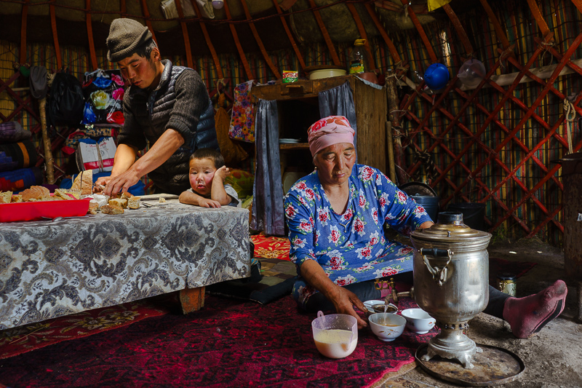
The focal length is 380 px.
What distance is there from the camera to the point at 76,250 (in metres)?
1.12

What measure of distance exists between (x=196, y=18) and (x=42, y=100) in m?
1.83

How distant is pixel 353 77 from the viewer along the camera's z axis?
3.11 metres

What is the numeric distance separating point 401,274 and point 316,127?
69 centimetres

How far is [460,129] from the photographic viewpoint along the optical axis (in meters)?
3.28

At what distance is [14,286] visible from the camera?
3.34 ft

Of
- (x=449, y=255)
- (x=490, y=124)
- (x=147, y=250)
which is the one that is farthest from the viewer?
(x=490, y=124)

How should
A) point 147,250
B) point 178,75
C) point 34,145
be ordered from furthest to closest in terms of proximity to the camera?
1. point 34,145
2. point 178,75
3. point 147,250

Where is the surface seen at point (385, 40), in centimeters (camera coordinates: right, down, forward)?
(89, -145, 362)

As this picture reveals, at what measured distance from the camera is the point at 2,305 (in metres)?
1.00

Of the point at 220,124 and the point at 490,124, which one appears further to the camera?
the point at 220,124

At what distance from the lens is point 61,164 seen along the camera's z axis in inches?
167

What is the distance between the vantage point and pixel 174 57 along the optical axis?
15.0ft

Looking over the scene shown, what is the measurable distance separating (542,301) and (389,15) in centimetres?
301

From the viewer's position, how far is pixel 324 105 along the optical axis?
10.5 ft

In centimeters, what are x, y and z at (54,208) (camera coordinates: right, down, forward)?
(-75, 5, 121)

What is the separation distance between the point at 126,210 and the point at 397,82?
2822 mm

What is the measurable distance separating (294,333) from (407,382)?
1.47 feet

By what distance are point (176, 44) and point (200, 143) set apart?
3056 millimetres

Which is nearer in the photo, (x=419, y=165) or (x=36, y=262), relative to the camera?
(x=36, y=262)

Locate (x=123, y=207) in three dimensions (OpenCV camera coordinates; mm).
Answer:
(-646, 50, 1477)

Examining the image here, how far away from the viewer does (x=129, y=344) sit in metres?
1.30
